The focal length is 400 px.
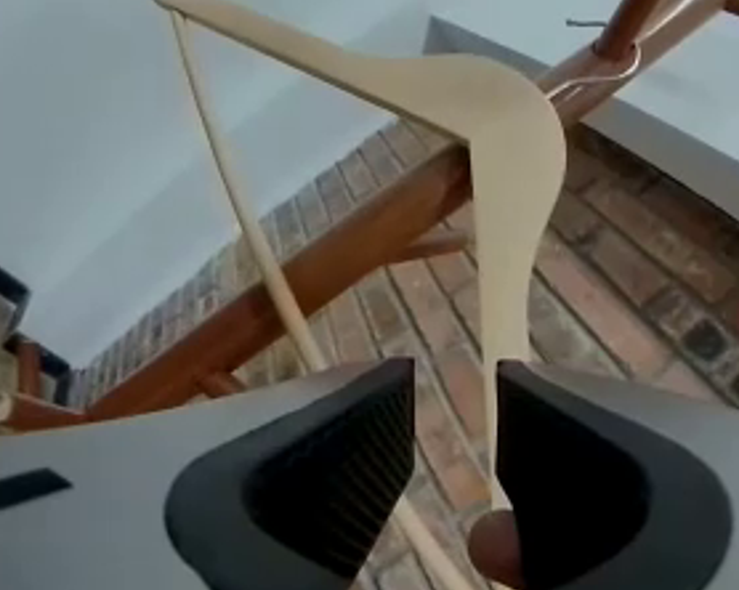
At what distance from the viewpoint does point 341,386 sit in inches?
4.60

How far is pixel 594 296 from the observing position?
1.376 feet

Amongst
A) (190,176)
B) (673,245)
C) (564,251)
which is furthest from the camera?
(190,176)

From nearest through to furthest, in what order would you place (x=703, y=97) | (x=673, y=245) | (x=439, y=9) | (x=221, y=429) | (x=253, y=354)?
(x=221, y=429) → (x=253, y=354) → (x=703, y=97) → (x=673, y=245) → (x=439, y=9)

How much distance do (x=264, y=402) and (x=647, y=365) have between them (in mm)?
392

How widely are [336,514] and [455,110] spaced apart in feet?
0.512

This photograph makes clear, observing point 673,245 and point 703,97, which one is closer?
point 703,97

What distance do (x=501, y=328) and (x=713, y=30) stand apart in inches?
18.36

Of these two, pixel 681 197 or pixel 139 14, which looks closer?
pixel 681 197

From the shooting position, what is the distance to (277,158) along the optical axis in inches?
33.43

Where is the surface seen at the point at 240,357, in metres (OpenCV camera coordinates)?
(-0.067, 0.034, 0.223)

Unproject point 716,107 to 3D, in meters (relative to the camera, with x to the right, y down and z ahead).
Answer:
(0.327, -0.159, 0.260)

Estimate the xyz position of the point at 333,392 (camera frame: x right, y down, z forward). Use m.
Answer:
(-0.010, 0.026, 0.115)

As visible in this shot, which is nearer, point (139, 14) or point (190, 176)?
point (139, 14)

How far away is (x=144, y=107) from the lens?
751 millimetres

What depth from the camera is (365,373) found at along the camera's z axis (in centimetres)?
12.1

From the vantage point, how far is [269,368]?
66.8cm

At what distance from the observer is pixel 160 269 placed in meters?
0.967

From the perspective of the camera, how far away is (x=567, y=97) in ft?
0.540

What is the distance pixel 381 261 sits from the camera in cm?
20.3

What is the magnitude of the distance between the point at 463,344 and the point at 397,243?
0.328 metres

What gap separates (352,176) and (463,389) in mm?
503

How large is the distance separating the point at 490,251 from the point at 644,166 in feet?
1.431
